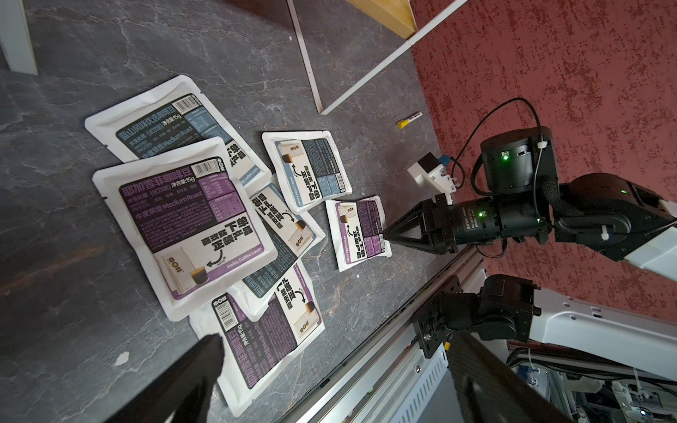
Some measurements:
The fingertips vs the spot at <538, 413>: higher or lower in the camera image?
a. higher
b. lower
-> a
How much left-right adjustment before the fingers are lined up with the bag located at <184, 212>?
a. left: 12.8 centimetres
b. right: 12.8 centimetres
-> a
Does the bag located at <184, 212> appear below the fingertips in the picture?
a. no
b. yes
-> a
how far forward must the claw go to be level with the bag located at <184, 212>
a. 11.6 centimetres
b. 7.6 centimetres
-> a
